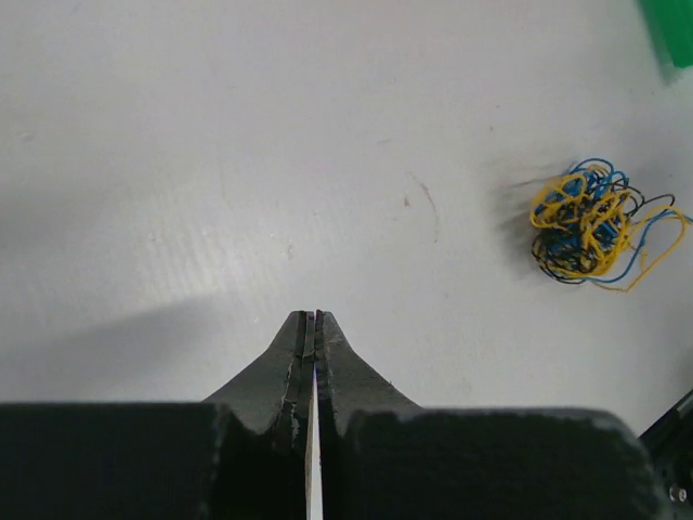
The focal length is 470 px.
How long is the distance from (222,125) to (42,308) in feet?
0.366

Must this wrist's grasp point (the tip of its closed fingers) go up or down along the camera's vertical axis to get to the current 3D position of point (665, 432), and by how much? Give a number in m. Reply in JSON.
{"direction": "down", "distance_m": 0.124}

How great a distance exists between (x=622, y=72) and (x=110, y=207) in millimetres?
393

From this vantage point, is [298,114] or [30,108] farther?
[298,114]

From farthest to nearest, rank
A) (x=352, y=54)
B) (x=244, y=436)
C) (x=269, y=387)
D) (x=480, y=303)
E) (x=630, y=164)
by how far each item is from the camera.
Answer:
(x=630, y=164) > (x=480, y=303) > (x=352, y=54) > (x=269, y=387) > (x=244, y=436)

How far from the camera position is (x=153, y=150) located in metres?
0.204

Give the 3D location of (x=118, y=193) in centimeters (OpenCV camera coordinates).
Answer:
(-9.8, -2.9, 19.6)

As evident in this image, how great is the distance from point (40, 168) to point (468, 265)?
0.232 m

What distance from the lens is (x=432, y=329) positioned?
11.00 inches

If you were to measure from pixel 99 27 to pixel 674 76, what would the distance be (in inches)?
18.03

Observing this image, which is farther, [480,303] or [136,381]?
[480,303]

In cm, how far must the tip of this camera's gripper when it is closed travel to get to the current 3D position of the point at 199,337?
8.6

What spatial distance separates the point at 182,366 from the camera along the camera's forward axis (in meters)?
0.207

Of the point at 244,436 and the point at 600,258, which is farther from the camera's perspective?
the point at 600,258

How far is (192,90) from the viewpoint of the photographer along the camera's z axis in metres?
0.214

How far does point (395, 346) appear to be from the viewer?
0.266 metres

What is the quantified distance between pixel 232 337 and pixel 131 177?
3.34 inches

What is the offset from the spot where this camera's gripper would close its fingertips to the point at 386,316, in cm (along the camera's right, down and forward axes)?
(3.2, 1.2, 11.5)

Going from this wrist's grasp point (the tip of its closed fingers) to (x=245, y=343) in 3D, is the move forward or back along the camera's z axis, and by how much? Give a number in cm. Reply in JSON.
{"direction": "forward", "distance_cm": 7.3}

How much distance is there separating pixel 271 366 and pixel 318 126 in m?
0.176

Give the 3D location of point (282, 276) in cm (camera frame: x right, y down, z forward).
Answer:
(-3.3, 0.8, 23.3)

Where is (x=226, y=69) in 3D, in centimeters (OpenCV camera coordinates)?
(-5.8, -9.1, 22.2)

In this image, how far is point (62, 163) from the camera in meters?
0.186

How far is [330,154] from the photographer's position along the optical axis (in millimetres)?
249

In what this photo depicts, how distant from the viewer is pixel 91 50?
7.59 inches

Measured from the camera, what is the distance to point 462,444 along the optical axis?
3.2 centimetres

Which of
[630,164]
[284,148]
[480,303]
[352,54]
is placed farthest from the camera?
[630,164]
